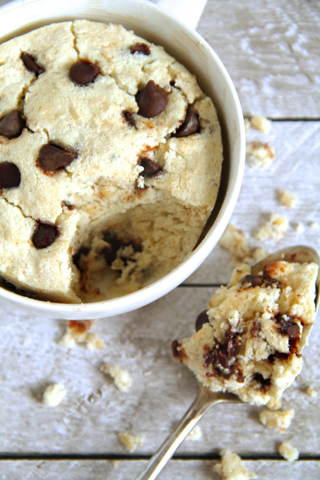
Can you tell how far point column 60, row 178 is from the camera in mm? Just the number. 192
Can you tell how far the cake crumb at column 240, row 247 is from the camera in mm? Just the number. 241
Can you tell how far the chocolate chip at column 224, row 357 is from the camera in mm? Just the number. 213
Can you tell how far point column 147, row 251 is from the camera in mm? Just the number. 225
Can you tell how far point column 207, row 68 is from the camera in mm? Just the number. 201
Can you tell how far point column 302, row 156 is from the camera in mm? Just the number. 246
distance from the cake crumb at column 240, row 247 to point column 302, row 156 in mm? Just the number. 39
